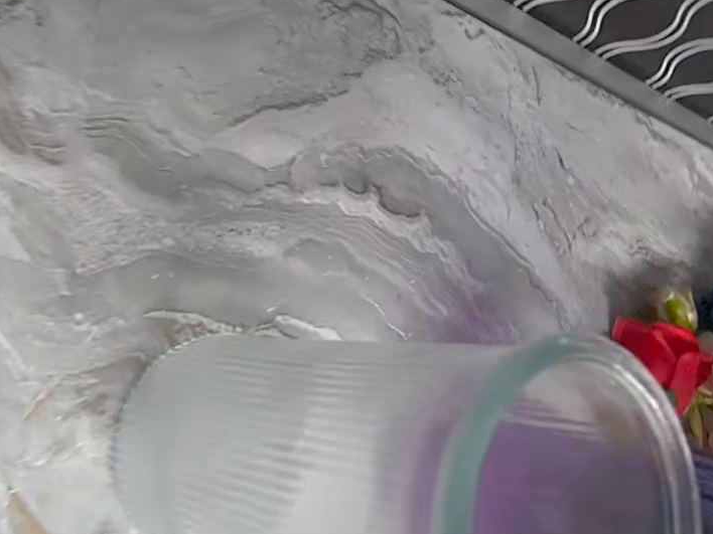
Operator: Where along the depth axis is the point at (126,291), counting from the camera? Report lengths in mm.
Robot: Its depth is about 282 mm.
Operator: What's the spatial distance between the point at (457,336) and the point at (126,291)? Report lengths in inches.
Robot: They're about 6.8 in apart.
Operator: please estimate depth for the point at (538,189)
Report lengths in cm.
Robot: Close to 41.0 cm.
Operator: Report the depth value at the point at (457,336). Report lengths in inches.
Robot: About 14.4 in.
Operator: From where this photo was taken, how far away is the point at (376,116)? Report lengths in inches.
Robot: 14.0 in, roughly.
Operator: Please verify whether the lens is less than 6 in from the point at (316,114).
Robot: no
